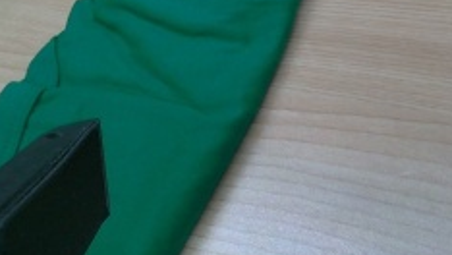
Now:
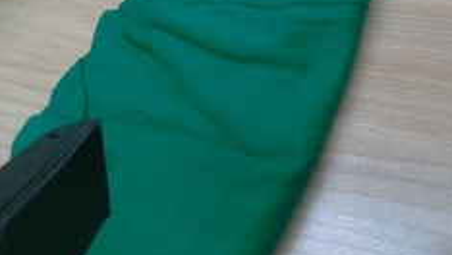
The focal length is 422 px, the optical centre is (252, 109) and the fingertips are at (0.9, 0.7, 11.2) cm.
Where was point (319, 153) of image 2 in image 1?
[257, 109]
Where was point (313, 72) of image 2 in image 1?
[254, 43]
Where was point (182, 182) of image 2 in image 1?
[140, 132]
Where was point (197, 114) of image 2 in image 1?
[156, 78]
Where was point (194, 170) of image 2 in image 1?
[150, 122]
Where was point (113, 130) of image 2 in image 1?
[82, 93]
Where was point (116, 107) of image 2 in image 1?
[86, 75]
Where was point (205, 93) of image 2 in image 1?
[163, 61]
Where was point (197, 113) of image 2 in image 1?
[156, 77]
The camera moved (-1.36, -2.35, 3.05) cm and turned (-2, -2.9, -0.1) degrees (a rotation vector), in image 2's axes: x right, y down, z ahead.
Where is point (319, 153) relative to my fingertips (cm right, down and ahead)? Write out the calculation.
Match in image 1: (257, 109)
Lens distortion: small
Corrected for the turn = (257, 109) rotated by (2, 2.9, 0.1) degrees = (278, 94)
Parallax in y = 94 - 153 = -59 px
Pixels from centre = 94 - 109 = -15 px
Depth = (focal length · move down - pixels from centre · move ahead) / parallax = (422 · (-2.35) - (-15) · 3.05) / (-59) = (-991.7 - (-45.75)) / (-59) = -945.95 / (-59) = 16.0 cm
Right of the camera = (x - centre x) · depth / focal length = (319 - 252) · 16.0 / 422 = 2.5 cm
Down from the camera = (y - centre y) · depth / focal length = (153 - 109) · 16.0 / 422 = 1.7 cm
Offset = (right, down, depth) - fingertips = (2.5, 1.7, 16.0) - (0.9, 0.7, 11.2) = (1.6, 1.0, 4.8) cm
Would closing now pinch that exact spot? no
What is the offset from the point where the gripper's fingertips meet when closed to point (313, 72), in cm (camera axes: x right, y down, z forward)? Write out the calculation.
Match in image 1: (254, 43)
Lens distortion: small
Corrected for the turn = (254, 43) rotated by (2, 2.9, 0.1) degrees = (276, 28)
Parallax in y = 28 - 72 = -44 px
Pixels from centre = 28 - 109 = -81 px
Depth = (focal length · move down - pixels from centre · move ahead) / parallax = (422 · (-2.35) - (-81) · 3.05) / (-44) = (-991.7 - (-247.05)) / (-44) = -744.65 / (-44) = 16.9 cm
Right of the camera = (x - centre x) · depth / focal length = (313 - 252) · 16.9 / 422 = 2.4 cm
Down from the camera = (y - centre y) · depth / focal length = (72 - 109) · 16.9 / 422 = -1.5 cm
Offset = (right, down, depth) - fingertips = (2.4, -1.5, 16.9) - (0.9, 0.7, 11.2) = (1.5, -2.2, 5.7) cm
Would closing now pinch that exact spot? no
